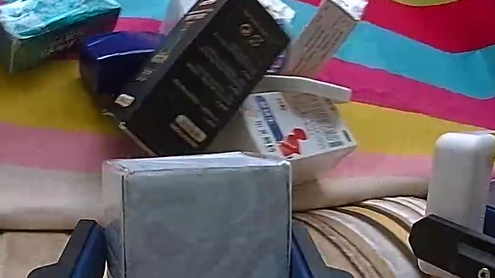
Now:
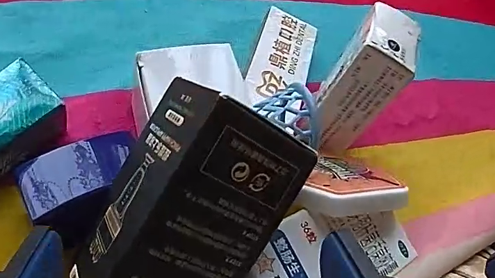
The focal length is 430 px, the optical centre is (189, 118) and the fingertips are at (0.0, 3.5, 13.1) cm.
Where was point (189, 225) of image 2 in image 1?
[212, 53]
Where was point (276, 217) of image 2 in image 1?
[263, 68]
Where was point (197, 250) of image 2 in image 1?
[215, 73]
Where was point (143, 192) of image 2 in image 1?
[183, 39]
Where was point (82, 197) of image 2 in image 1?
[131, 54]
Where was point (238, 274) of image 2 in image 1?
[236, 101]
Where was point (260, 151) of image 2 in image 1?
[258, 22]
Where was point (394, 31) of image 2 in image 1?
out of view
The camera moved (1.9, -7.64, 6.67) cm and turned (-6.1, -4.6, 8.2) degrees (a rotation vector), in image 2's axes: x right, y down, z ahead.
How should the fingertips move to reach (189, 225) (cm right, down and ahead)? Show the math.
Same point in image 1: (212, 53)
Lens distortion: small
Corrected for the turn = (212, 53) rotated by (6.1, 4.6, -8.2) degrees = (235, 0)
Parallax in y = 0 - 225 = -225 px
Pixels from centre = 0 - 118 = -118 px
Depth = (focal length · move down - pixels from centre · move ahead) / parallax = (430 · (-7.64) - (-118) · 6.67) / (-225) = (-3285.2 - (-787.06)) / (-225) = -2498.14 / (-225) = 11.1 cm
Right of the camera = (x - centre x) · depth / focal length = (189 - 189) · 11.1 / 430 = 0.0 cm
Down from the camera = (y - centre y) · depth / focal length = (225 - 118) · 11.1 / 430 = 2.8 cm
From the fingertips = (right, down, depth) - fingertips = (0.0, 2.8, 11.1) - (0.0, 3.5, 13.1) = (0.0, -0.7, -2.0) cm
Between the fingers? maybe
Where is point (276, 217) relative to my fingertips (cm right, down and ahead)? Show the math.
Same point in image 1: (263, 68)
Lens distortion: small
Corrected for the turn = (263, 68) rotated by (6.1, 4.6, -8.2) degrees = (289, 7)
Parallax in y = 7 - 217 = -210 px
Pixels from centre = 7 - 118 = -111 px
Depth = (focal length · move down - pixels from centre · move ahead) / parallax = (430 · (-7.64) - (-111) · 6.67) / (-210) = (-3285.2 - (-740.37)) / (-210) = -2544.83 / (-210) = 12.1 cm
Right of the camera = (x - centre x) · depth / focal length = (276 - 189) · 12.1 / 430 = 2.4 cm
Down from the camera = (y - centre y) · depth / focal length = (217 - 118) · 12.1 / 430 = 2.8 cm
From the fingertips = (right, down, depth) - fingertips = (2.4, 2.8, 12.1) - (0.0, 3.5, 13.1) = (2.4, -0.7, -1.0) cm
Between the fingers? maybe
